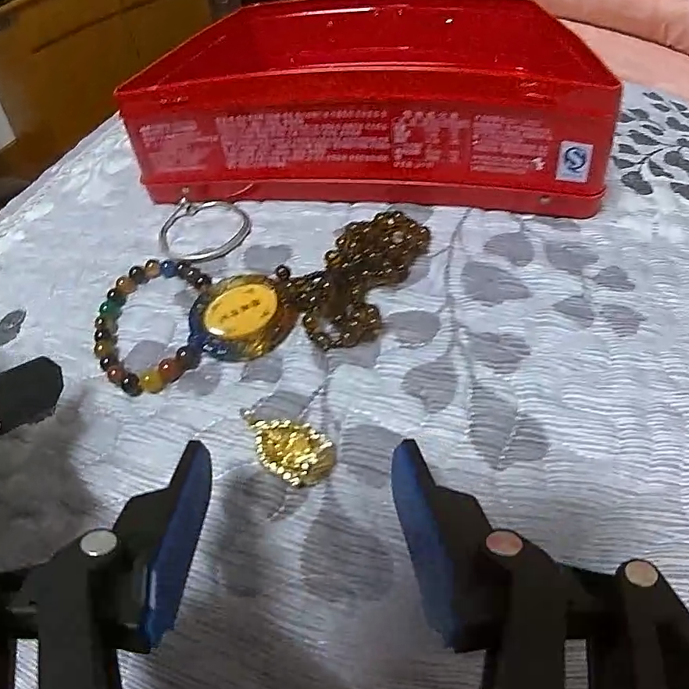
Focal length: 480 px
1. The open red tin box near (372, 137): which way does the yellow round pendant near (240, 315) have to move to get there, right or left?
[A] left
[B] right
B
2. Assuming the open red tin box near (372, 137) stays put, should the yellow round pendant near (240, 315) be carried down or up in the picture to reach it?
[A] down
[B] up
B
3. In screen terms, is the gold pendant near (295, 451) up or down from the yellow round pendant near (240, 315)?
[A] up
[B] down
B
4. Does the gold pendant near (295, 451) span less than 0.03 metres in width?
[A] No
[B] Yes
B
